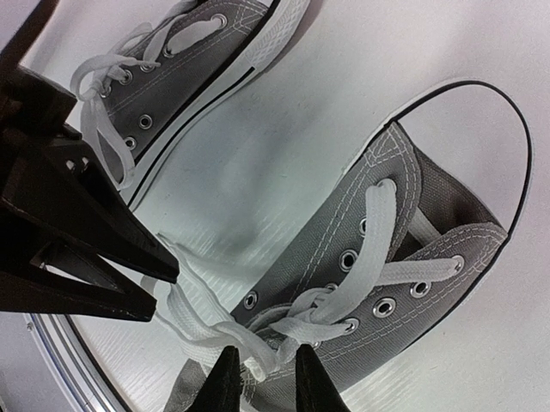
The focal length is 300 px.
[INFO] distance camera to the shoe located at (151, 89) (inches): 6
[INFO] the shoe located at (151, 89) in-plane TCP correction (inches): 3 left, then 3 up
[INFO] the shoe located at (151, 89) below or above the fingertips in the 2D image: above
